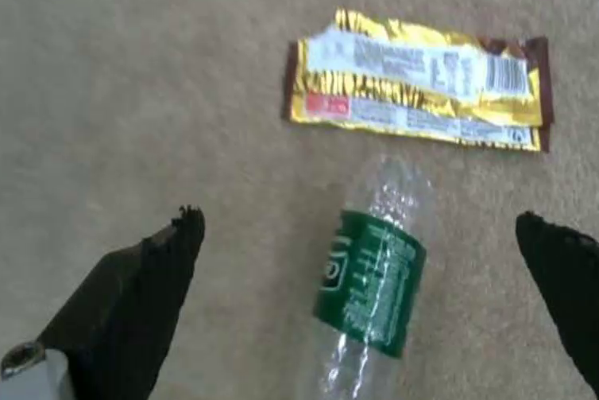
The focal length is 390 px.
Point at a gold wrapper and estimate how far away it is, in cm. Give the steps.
Location: (418, 91)
Endpoints: (295, 62), (544, 94)
Size in the image = sqrt((544 - 295)**2 + (94 - 62)**2) = 251 px
True size ~ 21.0 cm
Distance from the camera = focal length * true size / size in the image = 390 * 21.0 / 251 = 32.6 cm
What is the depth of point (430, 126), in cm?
31.6
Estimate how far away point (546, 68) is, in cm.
32.8
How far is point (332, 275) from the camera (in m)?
0.238
